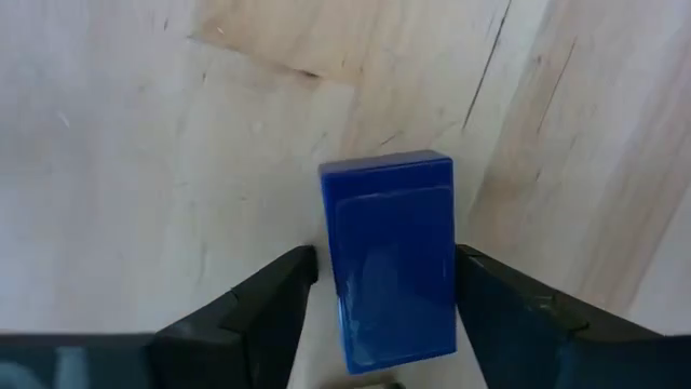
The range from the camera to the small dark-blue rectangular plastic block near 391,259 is 8 cm.
